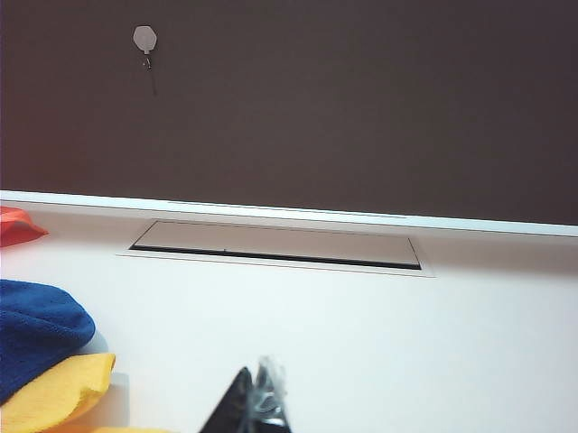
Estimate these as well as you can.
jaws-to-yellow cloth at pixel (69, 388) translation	left: 0.14 m, then down: 0.16 m, then forward: 0.11 m
